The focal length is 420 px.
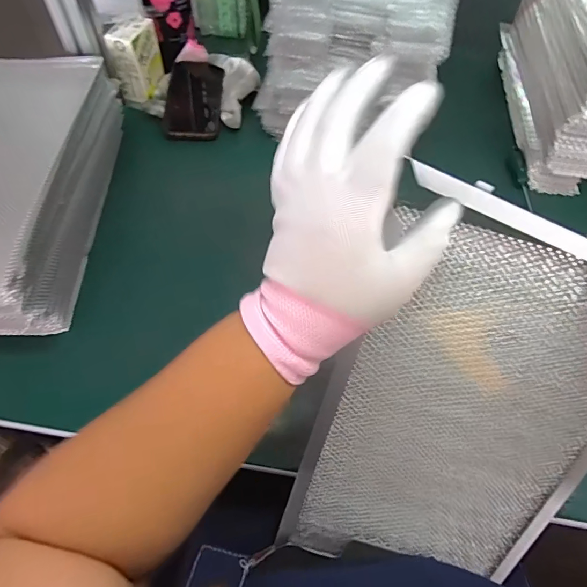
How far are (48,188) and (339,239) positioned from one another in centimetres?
36.7

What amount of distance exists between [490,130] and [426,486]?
0.56 metres

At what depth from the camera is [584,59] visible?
1.635 feet

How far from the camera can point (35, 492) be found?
0.23 m

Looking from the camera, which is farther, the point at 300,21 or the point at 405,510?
the point at 300,21

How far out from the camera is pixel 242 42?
69.3 centimetres

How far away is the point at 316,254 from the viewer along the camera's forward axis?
0.21 metres

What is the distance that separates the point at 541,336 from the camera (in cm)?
28.3

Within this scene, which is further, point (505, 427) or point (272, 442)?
point (272, 442)

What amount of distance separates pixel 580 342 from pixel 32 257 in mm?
465

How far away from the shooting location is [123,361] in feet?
2.16

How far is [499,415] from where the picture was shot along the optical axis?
31.4 centimetres

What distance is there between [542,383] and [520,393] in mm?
16

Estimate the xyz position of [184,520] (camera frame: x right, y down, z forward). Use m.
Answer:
(-0.069, 0.143, 0.264)

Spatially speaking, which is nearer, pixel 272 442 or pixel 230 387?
pixel 230 387

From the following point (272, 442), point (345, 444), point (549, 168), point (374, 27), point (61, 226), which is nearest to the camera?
point (345, 444)

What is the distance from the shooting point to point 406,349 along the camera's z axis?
11.97 inches

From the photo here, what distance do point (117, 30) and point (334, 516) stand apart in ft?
2.14

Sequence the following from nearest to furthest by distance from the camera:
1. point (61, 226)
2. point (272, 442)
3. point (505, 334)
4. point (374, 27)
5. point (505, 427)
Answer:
point (505, 334) → point (505, 427) → point (272, 442) → point (61, 226) → point (374, 27)

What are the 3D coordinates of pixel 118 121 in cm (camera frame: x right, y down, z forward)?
(-25.2, -24.7, 60.3)

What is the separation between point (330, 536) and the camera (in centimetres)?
38.8

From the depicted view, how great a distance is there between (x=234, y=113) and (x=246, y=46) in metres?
0.14

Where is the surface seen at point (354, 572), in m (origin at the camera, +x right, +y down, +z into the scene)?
(0.034, 0.155, 0.233)
